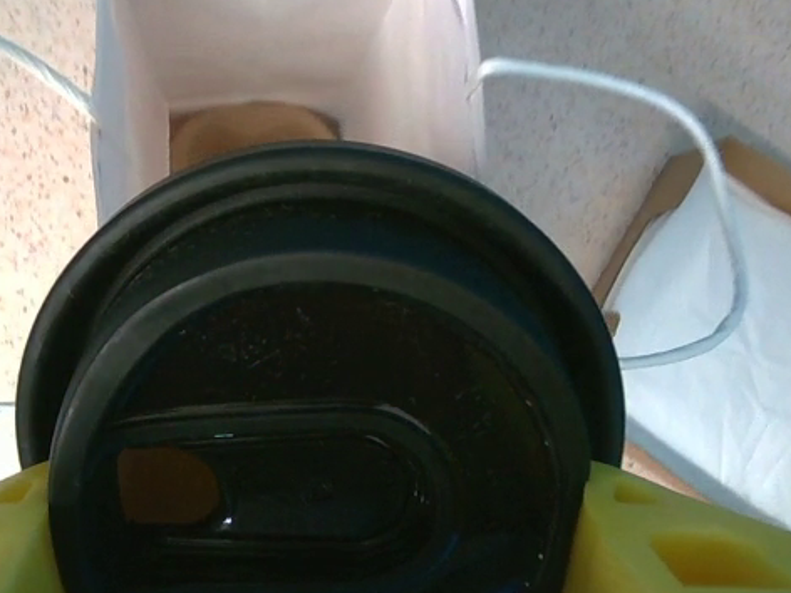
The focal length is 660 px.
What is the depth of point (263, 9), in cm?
26.1
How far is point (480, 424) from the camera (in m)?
0.083
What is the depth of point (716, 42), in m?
0.499
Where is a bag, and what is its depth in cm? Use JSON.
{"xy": [327, 2], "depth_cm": 25.8}
